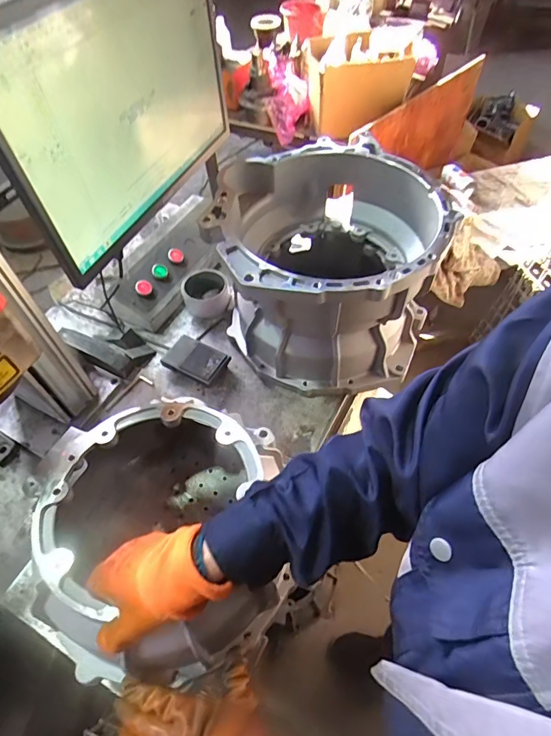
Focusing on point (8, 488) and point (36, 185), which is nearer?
point (36, 185)

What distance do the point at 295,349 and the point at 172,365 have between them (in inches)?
8.54

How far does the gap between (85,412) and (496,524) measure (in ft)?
2.108

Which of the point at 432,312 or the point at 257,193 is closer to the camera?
the point at 257,193

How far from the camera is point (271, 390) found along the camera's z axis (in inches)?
28.87

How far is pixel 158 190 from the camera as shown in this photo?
2.264 feet

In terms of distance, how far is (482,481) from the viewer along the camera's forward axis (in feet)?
0.775

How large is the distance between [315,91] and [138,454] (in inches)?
76.66

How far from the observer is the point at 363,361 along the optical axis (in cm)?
69.3

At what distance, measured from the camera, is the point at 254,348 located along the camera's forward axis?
28.85 inches

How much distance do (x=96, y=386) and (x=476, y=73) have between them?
227.2 centimetres

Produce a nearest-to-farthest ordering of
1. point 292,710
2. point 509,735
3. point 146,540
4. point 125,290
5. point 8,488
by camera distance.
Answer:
point 509,735 < point 146,540 < point 8,488 < point 125,290 < point 292,710

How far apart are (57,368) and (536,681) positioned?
63.5 centimetres

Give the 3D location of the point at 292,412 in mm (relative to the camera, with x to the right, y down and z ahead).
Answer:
(28, 72, 704)

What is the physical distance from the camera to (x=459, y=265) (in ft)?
4.194

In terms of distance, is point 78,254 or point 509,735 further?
point 78,254

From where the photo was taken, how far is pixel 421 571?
28.4 centimetres

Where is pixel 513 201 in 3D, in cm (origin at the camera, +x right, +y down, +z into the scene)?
(88.0, -61.3, 160.3)

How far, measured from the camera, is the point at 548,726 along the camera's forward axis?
0.595 ft

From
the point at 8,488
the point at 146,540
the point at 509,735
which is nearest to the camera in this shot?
the point at 509,735

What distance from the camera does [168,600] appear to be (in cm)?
33.8

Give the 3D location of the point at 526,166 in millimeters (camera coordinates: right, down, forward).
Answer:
(989, -793, 1710)
